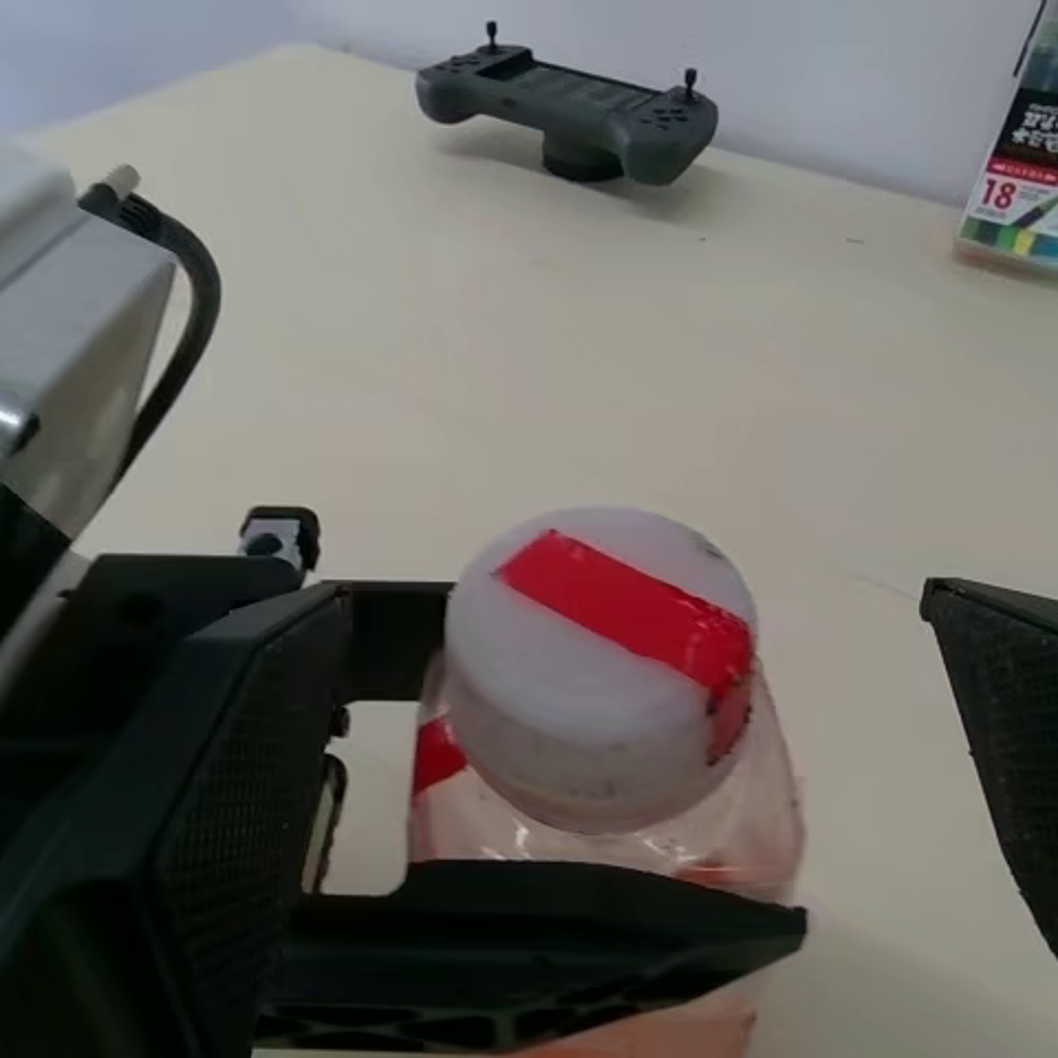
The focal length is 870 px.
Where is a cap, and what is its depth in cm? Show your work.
Location: (600, 622)
Edges: (590, 832), (606, 508)
Size in pixels = √((606 - 590)² + (832 - 508)²) = 324 px
Actual size ≈ 3.7 cm
Depth = focal length · actual size / size in pixels = 870 · 3.7 / 324 = 9.9 cm
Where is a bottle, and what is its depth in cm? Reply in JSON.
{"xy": [600, 728], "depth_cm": 8.9}
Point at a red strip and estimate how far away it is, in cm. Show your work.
Location: (660, 622)
Edges: (526, 549), (749, 669)
Size in pixels = √((749 - 526)² + (669 - 549)²) = 253 px
Actual size ≈ 2.9 cm
Depth = focal length · actual size / size in pixels = 870 · 2.9 / 253 = 10.0 cm
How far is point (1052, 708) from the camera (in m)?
0.077
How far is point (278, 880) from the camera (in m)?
0.076
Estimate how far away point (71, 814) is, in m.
0.060
